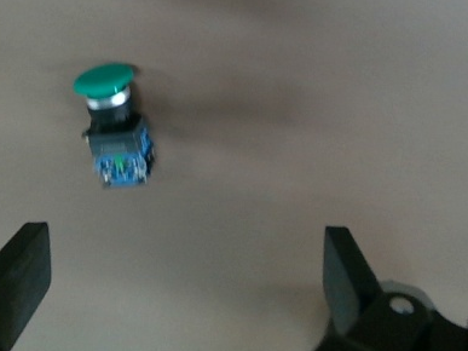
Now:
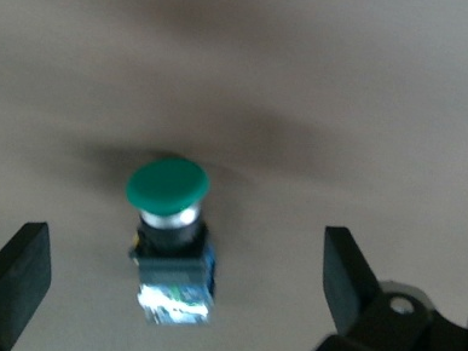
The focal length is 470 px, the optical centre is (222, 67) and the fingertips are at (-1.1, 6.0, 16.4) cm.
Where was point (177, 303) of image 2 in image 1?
[121, 169]
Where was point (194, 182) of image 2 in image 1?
[123, 74]
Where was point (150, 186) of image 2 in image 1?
[91, 79]
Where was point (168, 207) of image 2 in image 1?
[103, 91]
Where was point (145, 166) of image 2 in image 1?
[94, 68]
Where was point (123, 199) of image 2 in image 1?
[72, 91]
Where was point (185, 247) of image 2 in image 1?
[121, 123]
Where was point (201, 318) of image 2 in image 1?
[141, 181]
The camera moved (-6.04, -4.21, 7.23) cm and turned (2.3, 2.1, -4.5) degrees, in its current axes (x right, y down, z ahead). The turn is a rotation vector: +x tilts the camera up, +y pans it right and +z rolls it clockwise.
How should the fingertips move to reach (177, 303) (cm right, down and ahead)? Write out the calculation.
Match in image 1: (121, 169)
Lens distortion: small
With the camera's turn undone = (121, 169) rotated by (-2.3, -2.1, 4.5) degrees = (93, 181)
Shift in y = 181 - 303 = -122 px
Pixels from centre = 181 - 67 = 114 px
Depth = (focal length × move down - pixels from centre × move ahead) / shift = (470 × (-4.21) - 114 × 7.23) / (-122) = (-1978.7 - 824.22) / (-122) = -2802.92 / (-122) = 23.0 cm
Right of the camera ≈ -2.2 cm
Down from the camera ≈ 11.7 cm
Offset = (right, down, depth) - fingertips = (-2.2, 11.7, 23.0) - (-1.1, 6.0, 16.4) = (-1.1, 5.7, 6.6) cm
Would closing now pinch that exact spot? no
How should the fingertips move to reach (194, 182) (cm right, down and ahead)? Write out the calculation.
Match in image 1: (123, 74)
Lens distortion: small
With the camera's turn undone = (123, 74) rotated by (-2.3, -2.1, 4.5) degrees = (104, 84)
Shift in y = 84 - 182 = -98 px
Pixels from centre = 84 - 67 = 17 px
Depth = (focal length × move down - pixels from centre × move ahead) / shift = (470 × (-4.21) - 17 × 7.23) / (-98) = (-1978.7 - 122.91) / (-98) = -2101.61 / (-98) = 21.4 cm
Right of the camera = (x - centre x) × depth / focal length = (194 - 222) × 21.4 / 470 = -1.3 cm
Down from the camera = (y - centre y) × depth / focal length = (182 - 67) × 21.4 / 470 = 5.2 cm
Offset = (right, down, depth) - fingertips = (-1.3, 5.2, 21.4) - (-1.1, 6.0, 16.4) = (-0.2, -0.8, 5.0) cm
Would closing now pinch that exact spot? no
